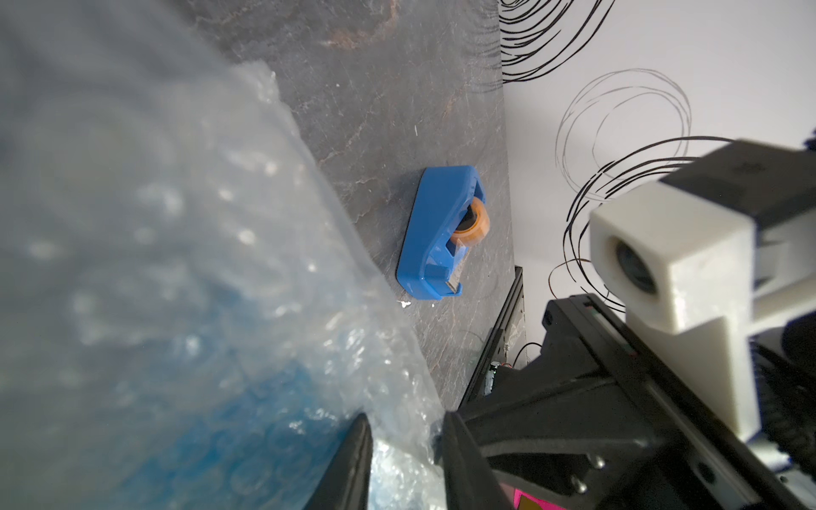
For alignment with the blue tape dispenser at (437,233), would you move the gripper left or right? right
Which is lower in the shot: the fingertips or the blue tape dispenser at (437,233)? the fingertips
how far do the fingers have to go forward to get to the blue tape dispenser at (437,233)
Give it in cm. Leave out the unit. 16.5
